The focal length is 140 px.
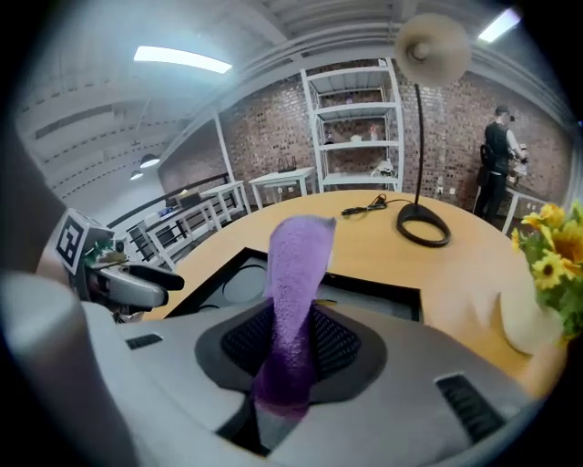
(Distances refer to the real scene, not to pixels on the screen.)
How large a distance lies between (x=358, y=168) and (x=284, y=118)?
1.49 m

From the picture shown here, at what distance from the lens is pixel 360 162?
1823 mm

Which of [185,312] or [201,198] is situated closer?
[185,312]

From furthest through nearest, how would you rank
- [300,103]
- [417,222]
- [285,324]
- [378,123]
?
[300,103]
[378,123]
[417,222]
[285,324]

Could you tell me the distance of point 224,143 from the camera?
260.5 cm

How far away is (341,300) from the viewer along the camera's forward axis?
17.4cm

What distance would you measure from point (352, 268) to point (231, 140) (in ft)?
11.24

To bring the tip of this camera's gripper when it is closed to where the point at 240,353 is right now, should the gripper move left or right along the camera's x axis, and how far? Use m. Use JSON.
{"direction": "left", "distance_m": 0.022}

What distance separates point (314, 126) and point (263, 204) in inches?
77.27

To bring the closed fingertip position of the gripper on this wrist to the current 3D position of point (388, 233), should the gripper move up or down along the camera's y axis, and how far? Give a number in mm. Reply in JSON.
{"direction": "up", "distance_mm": 46}

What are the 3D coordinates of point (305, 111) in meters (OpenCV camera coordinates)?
(0.201, -1.894, 1.776)

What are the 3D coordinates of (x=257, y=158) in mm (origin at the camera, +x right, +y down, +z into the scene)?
(-718, -1470, 2542)

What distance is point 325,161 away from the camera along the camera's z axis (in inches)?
78.53

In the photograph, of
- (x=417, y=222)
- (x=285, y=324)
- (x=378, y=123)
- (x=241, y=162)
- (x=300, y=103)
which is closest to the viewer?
(x=285, y=324)

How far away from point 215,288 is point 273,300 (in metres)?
0.17

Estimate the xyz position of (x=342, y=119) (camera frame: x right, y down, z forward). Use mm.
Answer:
(723, -1609, 1608)

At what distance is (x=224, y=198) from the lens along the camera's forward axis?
119.79 inches

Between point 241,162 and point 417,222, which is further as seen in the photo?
point 241,162

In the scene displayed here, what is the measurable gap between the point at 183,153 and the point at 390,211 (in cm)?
484.0

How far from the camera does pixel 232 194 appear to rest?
3080 millimetres

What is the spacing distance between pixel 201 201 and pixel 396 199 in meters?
1.73

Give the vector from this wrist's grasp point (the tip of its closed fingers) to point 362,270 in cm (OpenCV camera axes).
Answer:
(12.7, 1.5, 11.4)

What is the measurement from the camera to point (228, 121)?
7.723 feet

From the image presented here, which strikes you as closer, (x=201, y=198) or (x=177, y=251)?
(x=201, y=198)

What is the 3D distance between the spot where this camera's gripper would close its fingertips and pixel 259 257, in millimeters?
164

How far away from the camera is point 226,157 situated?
8.880ft

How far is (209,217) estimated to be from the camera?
2.68 meters
